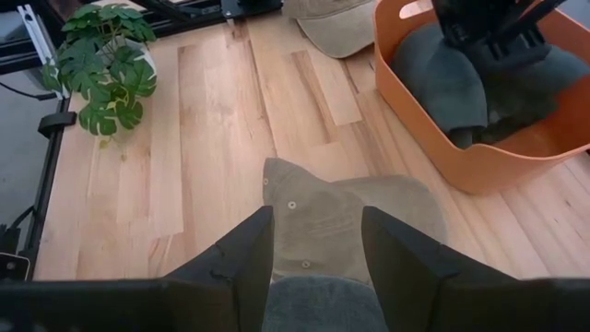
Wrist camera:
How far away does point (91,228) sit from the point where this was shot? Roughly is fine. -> 40 cm
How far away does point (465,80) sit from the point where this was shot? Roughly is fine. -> 32 cm
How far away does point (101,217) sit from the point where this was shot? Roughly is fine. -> 40 cm
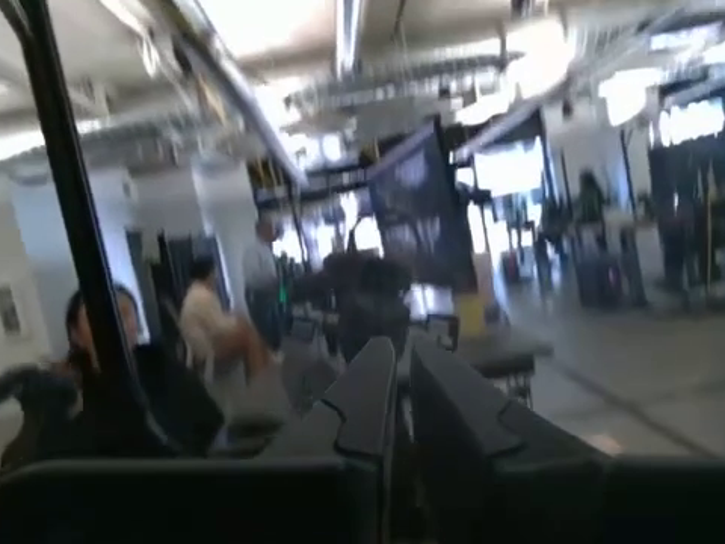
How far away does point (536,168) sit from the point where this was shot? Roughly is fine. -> 500 cm
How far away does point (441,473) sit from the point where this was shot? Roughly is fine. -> 8 cm
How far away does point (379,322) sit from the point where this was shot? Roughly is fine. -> 47 cm
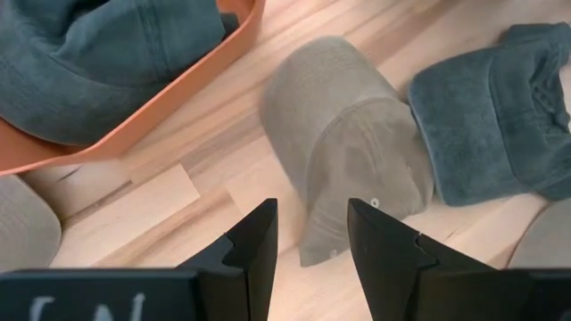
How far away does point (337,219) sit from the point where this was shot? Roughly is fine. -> 24 cm
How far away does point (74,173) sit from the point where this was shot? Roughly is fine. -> 29 cm
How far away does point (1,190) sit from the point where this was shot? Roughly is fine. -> 25 cm
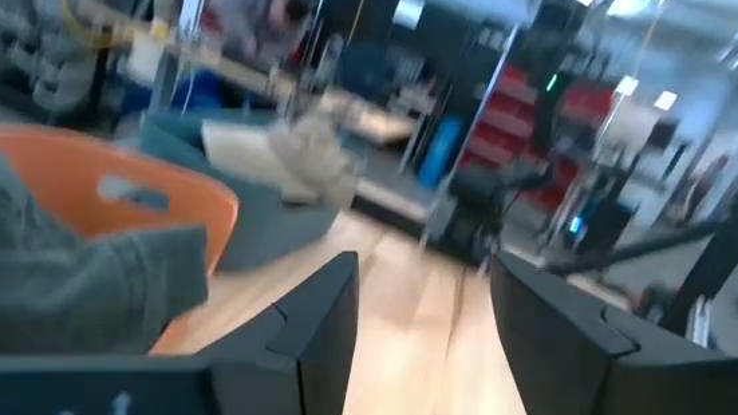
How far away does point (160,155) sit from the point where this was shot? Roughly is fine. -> 50 cm
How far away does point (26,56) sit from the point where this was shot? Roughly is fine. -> 241 cm
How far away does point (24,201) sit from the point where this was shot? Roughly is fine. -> 27 cm
